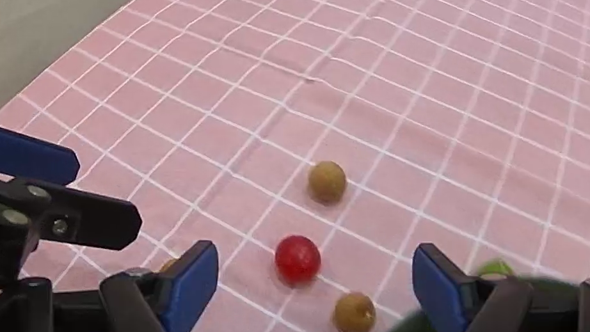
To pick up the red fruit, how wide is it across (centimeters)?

2.9

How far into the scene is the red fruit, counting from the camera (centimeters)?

28.4

